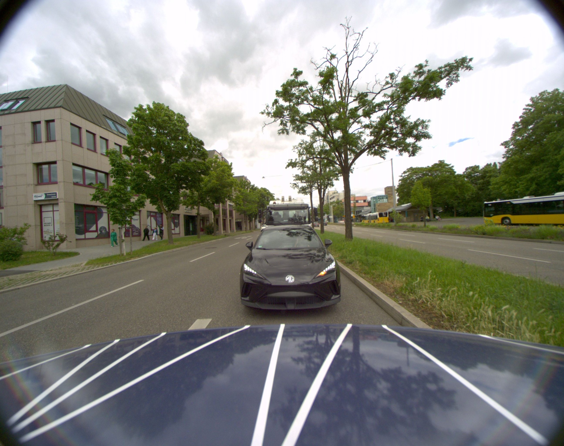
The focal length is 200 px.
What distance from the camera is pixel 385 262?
667cm

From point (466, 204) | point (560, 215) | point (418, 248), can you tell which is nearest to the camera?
point (418, 248)

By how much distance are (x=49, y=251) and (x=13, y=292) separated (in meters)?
13.9

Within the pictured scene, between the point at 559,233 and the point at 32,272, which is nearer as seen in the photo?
the point at 32,272

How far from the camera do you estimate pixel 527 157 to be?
23409mm

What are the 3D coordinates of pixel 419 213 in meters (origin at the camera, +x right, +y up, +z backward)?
(33.43, 2.81, -48.61)

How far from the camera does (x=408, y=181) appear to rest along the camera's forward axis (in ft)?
144

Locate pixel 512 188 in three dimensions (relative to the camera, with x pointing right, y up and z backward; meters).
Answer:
(28.33, 4.48, -24.45)

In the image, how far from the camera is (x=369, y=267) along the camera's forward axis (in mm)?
5672

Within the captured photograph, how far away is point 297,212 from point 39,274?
1197 centimetres

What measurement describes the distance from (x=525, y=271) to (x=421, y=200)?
19.8 meters

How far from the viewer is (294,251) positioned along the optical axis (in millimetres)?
5004

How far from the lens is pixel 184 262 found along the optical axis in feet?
32.4

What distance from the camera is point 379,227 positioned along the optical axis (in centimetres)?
3384

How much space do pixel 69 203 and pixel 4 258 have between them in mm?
6239

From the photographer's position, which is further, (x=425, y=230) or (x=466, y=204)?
(x=466, y=204)

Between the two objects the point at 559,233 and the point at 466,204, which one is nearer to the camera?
the point at 559,233

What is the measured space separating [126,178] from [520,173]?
4075 centimetres

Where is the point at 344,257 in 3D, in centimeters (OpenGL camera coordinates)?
(235, -124, -751)

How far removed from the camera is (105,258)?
11.2 metres

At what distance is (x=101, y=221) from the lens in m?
18.4

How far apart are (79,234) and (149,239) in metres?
6.48

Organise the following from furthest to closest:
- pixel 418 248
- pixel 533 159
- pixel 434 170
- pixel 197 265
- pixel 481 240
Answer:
pixel 434 170
pixel 533 159
pixel 481 240
pixel 418 248
pixel 197 265
